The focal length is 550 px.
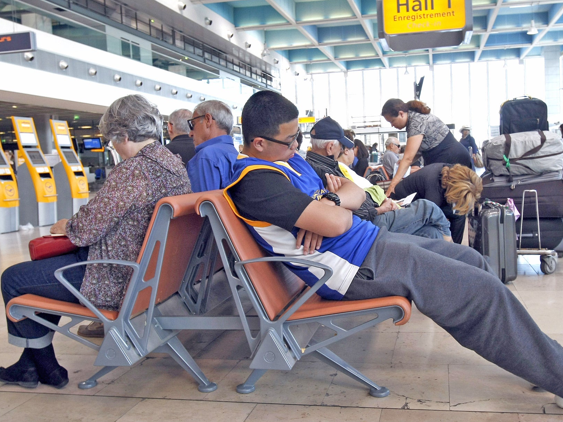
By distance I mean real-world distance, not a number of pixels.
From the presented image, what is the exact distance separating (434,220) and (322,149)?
904mm

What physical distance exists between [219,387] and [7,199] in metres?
8.30

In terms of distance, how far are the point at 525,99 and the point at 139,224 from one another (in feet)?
13.9

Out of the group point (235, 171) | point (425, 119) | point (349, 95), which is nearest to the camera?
point (235, 171)

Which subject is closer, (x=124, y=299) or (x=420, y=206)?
(x=124, y=299)

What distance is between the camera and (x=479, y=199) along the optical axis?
4830mm

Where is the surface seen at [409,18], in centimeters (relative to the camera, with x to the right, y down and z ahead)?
(193, -289, 813)

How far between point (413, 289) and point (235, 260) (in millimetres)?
821

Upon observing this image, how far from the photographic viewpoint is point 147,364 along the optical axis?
9.16 ft

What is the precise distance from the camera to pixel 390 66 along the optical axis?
2928 cm

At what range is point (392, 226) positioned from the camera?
3536mm

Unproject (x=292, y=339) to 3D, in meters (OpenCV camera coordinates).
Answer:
(0.04, 0.50, 2.13)

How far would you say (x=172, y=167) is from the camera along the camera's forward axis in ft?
8.00

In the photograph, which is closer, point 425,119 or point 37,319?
point 37,319

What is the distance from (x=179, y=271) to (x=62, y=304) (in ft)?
1.67

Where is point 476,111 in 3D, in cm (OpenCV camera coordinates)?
(1041, -532, 2877)

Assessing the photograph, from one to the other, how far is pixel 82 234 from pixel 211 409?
0.88m

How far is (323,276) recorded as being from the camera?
2.02m

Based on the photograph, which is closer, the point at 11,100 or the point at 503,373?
the point at 503,373

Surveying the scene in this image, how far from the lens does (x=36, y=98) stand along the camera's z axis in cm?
1294

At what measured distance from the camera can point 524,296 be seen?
3.69 m

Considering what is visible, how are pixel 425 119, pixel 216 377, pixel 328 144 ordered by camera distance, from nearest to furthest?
pixel 216 377 < pixel 328 144 < pixel 425 119

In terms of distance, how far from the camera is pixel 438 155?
15.9ft
